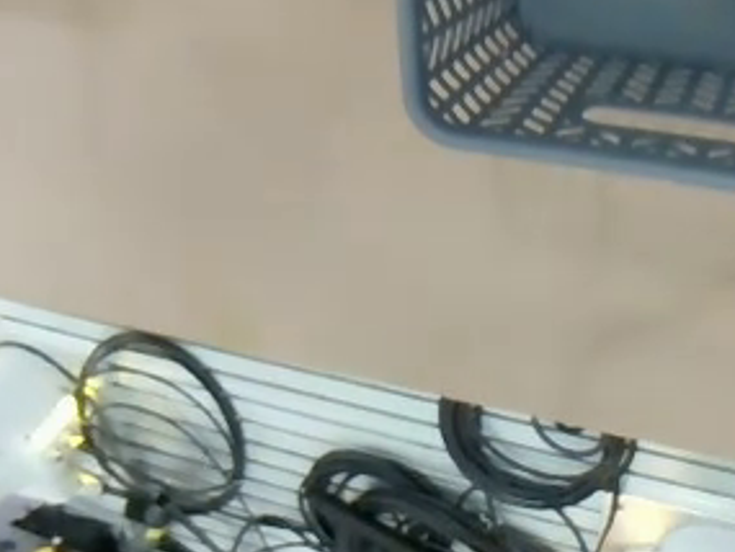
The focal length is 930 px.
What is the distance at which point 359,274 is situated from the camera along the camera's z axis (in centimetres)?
63.4

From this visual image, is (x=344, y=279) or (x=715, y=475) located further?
(x=715, y=475)

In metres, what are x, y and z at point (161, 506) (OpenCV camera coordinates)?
(-0.245, 0.261, 1.053)

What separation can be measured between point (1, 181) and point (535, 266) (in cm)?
46.2

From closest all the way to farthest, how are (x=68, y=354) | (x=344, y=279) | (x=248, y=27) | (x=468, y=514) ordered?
(x=248, y=27)
(x=344, y=279)
(x=468, y=514)
(x=68, y=354)

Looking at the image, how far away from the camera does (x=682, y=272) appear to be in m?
0.525

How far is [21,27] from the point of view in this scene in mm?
659

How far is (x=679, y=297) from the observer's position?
53.3 centimetres

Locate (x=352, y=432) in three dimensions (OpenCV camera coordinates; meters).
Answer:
(-0.017, 0.155, 0.930)

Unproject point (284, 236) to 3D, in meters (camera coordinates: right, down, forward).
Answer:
(-0.057, -0.028, 0.646)

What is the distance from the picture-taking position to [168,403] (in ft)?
3.408

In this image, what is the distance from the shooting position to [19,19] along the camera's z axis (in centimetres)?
65.8

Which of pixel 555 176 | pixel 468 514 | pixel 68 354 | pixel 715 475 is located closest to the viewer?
pixel 555 176

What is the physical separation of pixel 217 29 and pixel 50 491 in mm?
705

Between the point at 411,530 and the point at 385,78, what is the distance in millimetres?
543

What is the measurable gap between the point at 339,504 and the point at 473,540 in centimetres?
14.5

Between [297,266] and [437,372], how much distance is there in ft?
0.399

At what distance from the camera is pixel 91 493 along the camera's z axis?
112.5cm

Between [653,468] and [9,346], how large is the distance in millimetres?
780

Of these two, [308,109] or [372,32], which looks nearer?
[372,32]

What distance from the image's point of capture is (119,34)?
2.041ft

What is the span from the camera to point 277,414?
97.2cm

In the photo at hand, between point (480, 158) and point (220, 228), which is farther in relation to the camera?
point (220, 228)
